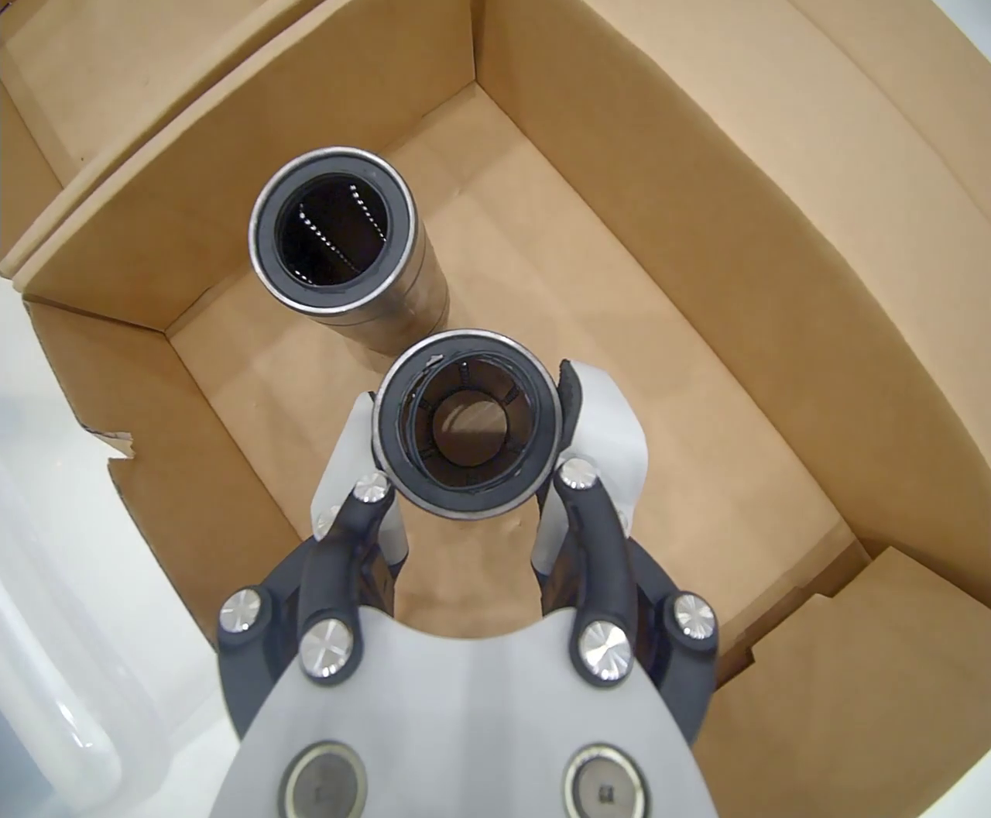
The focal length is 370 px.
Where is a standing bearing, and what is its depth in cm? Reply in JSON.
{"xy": [333, 303], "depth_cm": 10.6}
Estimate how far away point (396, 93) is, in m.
0.160
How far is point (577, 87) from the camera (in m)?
0.136
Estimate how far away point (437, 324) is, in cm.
16.5
